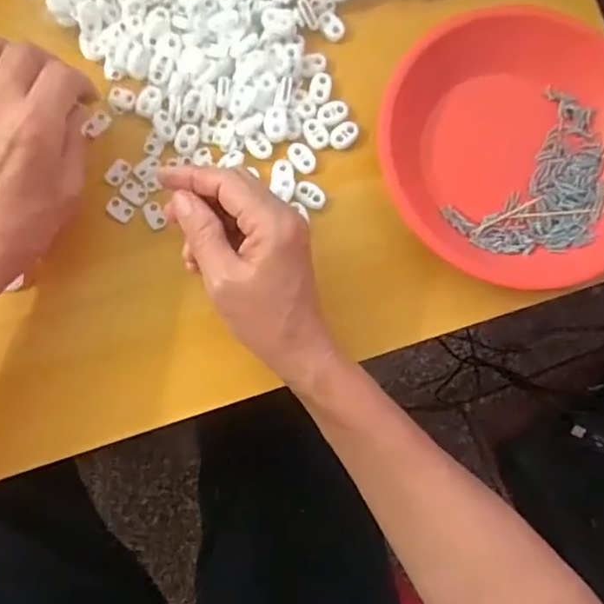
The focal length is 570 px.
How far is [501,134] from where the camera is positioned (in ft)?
1.408

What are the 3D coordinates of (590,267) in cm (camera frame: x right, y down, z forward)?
(19.2, -2.2, 39.6)

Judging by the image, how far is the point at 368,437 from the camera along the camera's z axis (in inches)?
13.03

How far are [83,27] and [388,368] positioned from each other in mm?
680

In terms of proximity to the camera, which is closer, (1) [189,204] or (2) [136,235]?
(1) [189,204]

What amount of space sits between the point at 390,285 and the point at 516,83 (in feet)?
0.581

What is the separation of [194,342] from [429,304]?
0.162m

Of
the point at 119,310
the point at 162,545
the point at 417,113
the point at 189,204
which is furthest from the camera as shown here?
the point at 162,545

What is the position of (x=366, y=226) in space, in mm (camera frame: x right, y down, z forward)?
(44, -52, 402)

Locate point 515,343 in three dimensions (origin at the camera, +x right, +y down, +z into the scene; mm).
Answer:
(346, 70, 949)

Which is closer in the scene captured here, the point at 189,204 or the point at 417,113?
the point at 189,204

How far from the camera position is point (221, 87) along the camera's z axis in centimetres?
39.2

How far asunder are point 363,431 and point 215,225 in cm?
14.7

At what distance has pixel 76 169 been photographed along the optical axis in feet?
1.107

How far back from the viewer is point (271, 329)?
32.1 centimetres

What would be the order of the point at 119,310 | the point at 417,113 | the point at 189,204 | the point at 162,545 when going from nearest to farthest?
the point at 189,204
the point at 119,310
the point at 417,113
the point at 162,545

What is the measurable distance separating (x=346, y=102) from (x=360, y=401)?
217mm

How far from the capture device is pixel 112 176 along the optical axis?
0.383m

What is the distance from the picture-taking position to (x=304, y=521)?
0.478 metres

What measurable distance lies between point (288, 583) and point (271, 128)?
36.6 cm

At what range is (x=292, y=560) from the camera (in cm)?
47.3

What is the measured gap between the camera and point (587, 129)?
1.418 ft

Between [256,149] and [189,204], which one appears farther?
[256,149]
